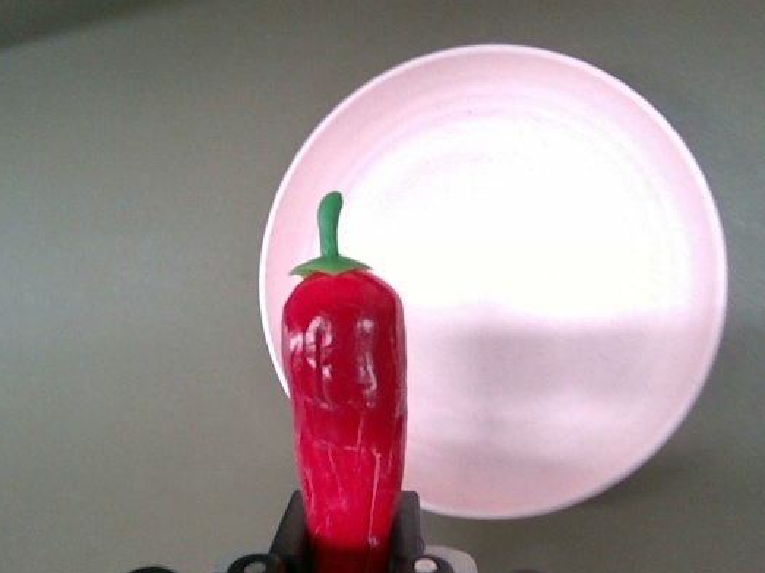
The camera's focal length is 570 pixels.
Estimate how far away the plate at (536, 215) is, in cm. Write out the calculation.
True size ≈ 19.7 cm
Edges: (323, 121), (678, 427)
Apparent size = √((678 − 323)² + (427 − 121)²) = 469 px
Depth = focal length × true size ÷ apparent size = 570 × 19.7 ÷ 469 = 23.9 cm
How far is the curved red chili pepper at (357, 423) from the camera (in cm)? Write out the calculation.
True size ≈ 2.5 cm
Edges: (294, 426), (405, 421)
Apparent size = √((405 − 294)² + (426 − 421)²) = 111 px
Depth = focal length × true size ÷ apparent size = 570 × 2.5 ÷ 111 = 12.8 cm
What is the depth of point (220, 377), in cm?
31.3
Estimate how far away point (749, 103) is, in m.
0.223
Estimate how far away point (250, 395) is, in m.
0.307
